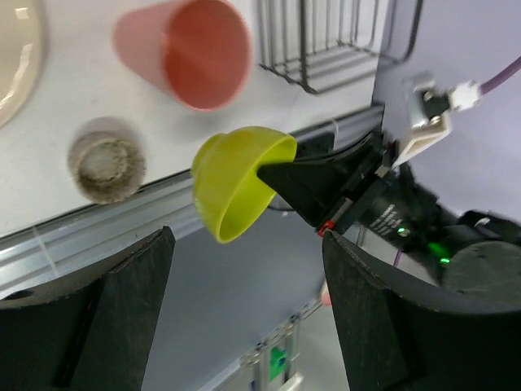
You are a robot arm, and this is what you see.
Hey, is the hand aimed at the tapered pink cup at pixel column 189, row 46 to within about 4 cm?
Answer:
Nope.
